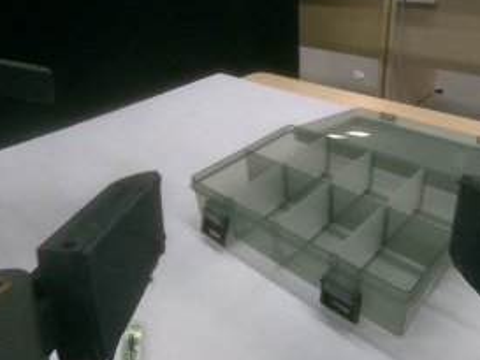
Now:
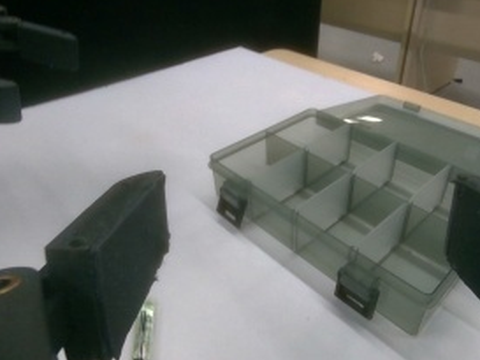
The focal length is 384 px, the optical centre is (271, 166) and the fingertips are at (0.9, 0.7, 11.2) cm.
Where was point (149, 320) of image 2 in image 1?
[137, 343]
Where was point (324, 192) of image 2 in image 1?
[303, 203]
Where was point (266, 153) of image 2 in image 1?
[247, 171]
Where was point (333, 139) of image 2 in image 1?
[311, 153]
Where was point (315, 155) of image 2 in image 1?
[295, 169]
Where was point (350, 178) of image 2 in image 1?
[329, 188]
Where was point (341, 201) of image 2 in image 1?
[323, 211]
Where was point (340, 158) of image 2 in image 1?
[320, 171]
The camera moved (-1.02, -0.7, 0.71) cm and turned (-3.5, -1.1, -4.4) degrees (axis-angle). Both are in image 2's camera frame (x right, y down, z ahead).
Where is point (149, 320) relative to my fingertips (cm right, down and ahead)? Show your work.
In image 1: (137, 343)
Lens distortion: small
With the camera's turn undone = (137, 343) rotated by (3.5, 1.1, 4.4) degrees = (137, 304)
Disparity in y = 304 - 320 = -16 px
Pixels from centre = 304 - 166 = 138 px
Depth = (focal length * move down - pixels from centre * move ahead) / disparity = (384 * (-0.7) - 138 * 0.71) / (-16) = (-268.8 - 97.98) / (-16) = -366.78 / (-16) = 22.9 cm
Right of the camera ~ -7.4 cm
Down from the camera ~ 9.3 cm
Offset = (right, down, depth) - fingertips = (-7.4, 9.3, 22.9) - (0.9, 0.7, 11.2) = (-8.3, 8.6, 11.7) cm
If I closed now, would that point be between the fingertips? no
